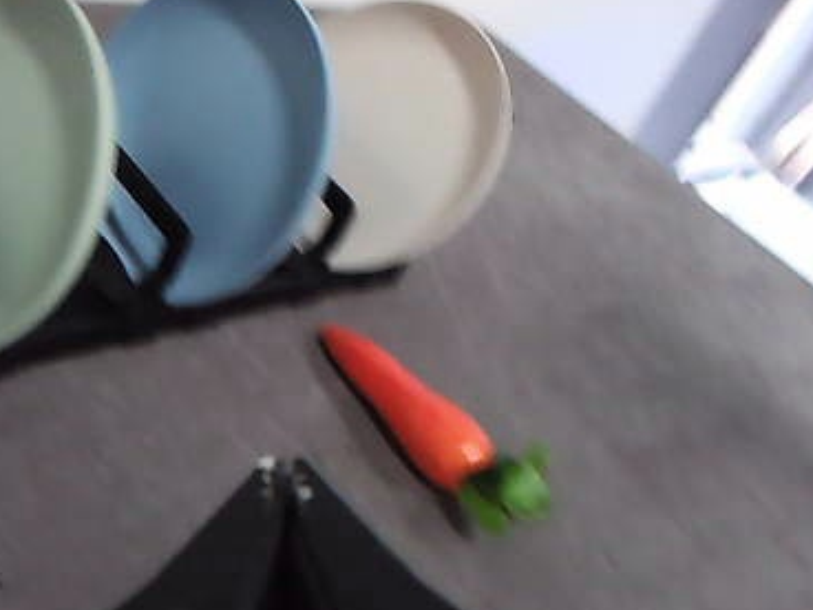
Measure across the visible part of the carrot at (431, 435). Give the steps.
Real size ≈ 14.1 cm
Edges: (348, 383), (546, 508)
Size in the image = √((546 - 348)² + (508 - 383)²) = 234 px
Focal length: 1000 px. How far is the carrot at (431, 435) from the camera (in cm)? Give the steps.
Depth = focal length · real size / size in the image = 1000 · 14.1 / 234 = 60.3 cm
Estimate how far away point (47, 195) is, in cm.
48.8
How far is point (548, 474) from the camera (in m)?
0.628
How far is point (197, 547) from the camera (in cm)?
10.4
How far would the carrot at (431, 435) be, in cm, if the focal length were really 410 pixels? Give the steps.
Depth = focal length · real size / size in the image = 410 · 14.1 / 234 = 24.7 cm
